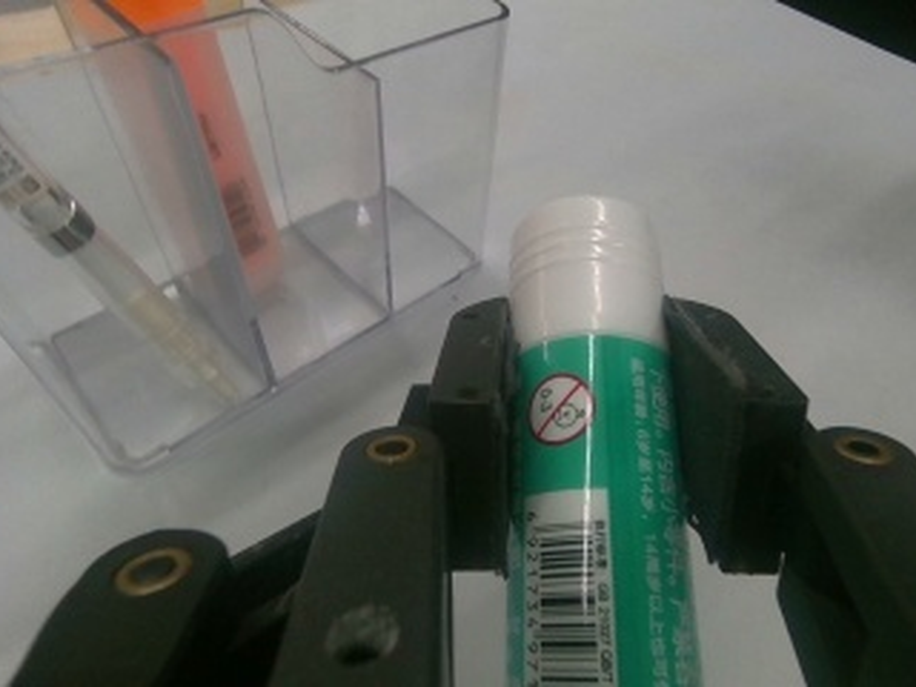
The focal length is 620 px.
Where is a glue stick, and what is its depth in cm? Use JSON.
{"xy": [602, 631], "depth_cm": 7.5}
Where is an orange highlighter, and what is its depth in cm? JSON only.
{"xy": [193, 50], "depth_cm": 10.3}
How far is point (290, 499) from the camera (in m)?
0.157
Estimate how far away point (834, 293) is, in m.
0.234
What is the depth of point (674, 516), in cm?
8.4
